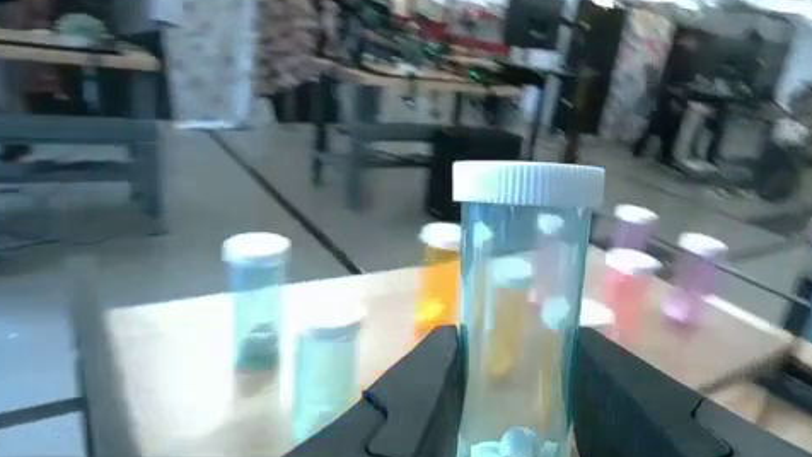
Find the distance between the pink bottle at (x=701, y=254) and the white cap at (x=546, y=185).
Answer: approx 12.4 inches
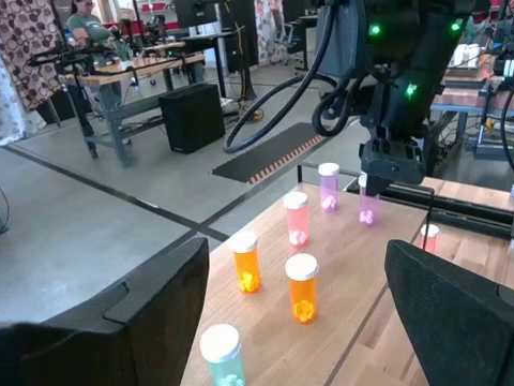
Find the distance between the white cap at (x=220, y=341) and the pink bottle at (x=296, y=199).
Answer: approx 7.7 inches
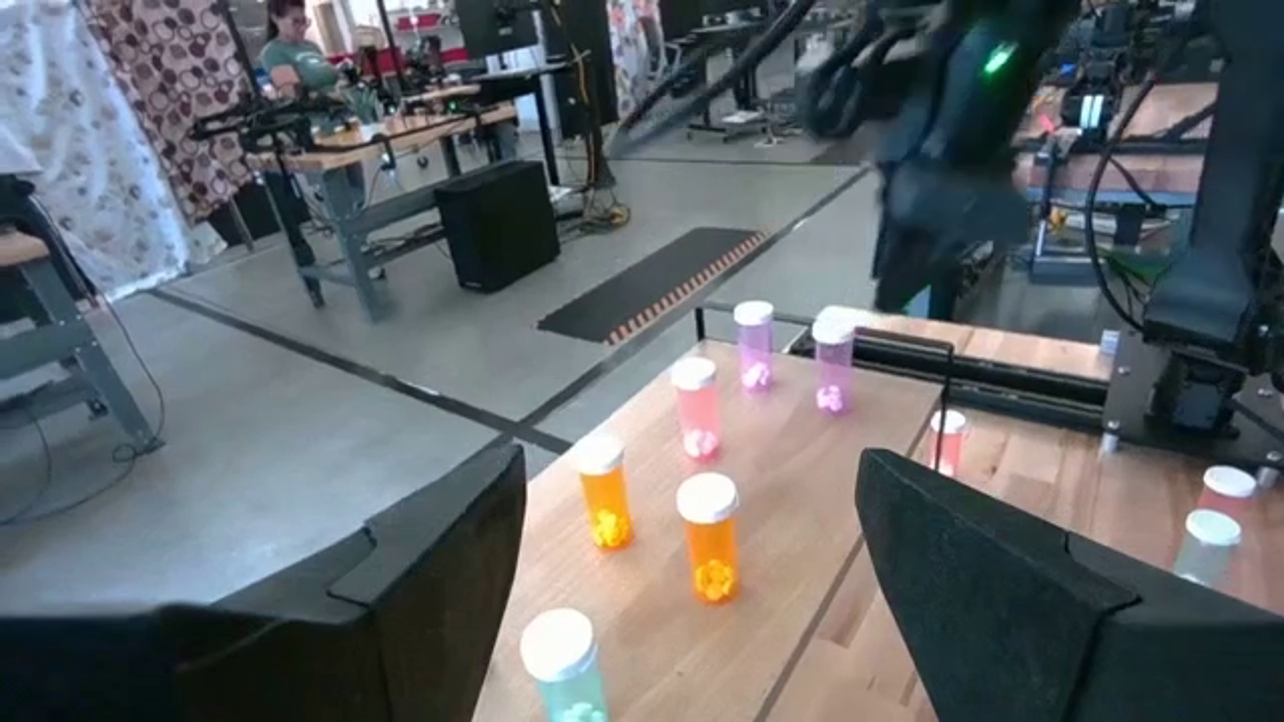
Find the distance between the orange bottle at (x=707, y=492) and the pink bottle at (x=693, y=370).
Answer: approx 4.6 inches
